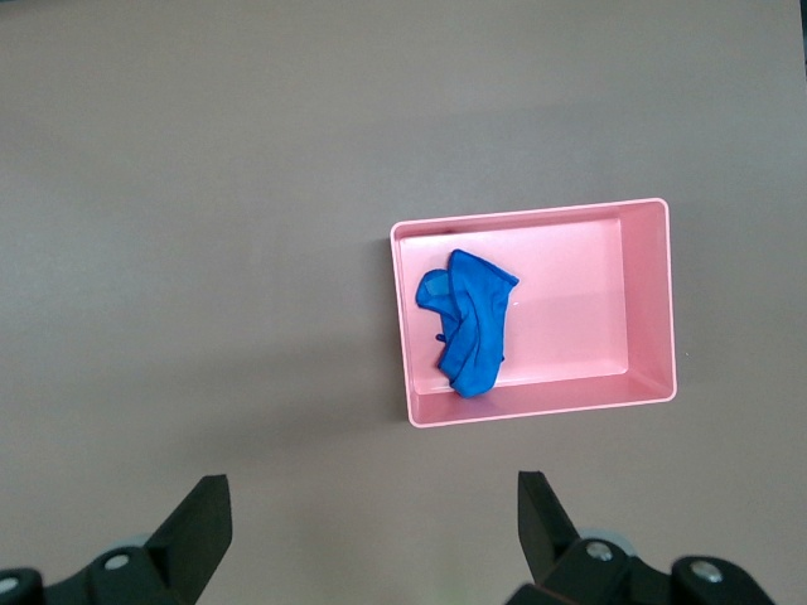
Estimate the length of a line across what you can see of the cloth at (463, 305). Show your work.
True size: about 16.6 cm
Edge pixels: (448, 380), (473, 257)
Size in pixels = sqrt((473 - 448)^2 + (380 - 257)^2) = 126 px
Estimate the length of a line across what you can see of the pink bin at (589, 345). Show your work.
True size: about 33.1 cm
Edge pixels: (400, 325), (671, 300)
Size in pixels = sqrt((671 - 400)^2 + (325 - 300)^2) = 272 px
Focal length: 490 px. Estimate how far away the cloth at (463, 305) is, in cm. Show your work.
Depth = focal length * true size / size in pixels = 490 * 16.6 / 126 = 64.6 cm
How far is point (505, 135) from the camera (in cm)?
63.5
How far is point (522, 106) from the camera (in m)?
0.632
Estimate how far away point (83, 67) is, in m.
0.615
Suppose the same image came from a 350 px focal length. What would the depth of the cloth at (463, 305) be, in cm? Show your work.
Depth = focal length * true size / size in pixels = 350 * 16.6 / 126 = 46.1 cm
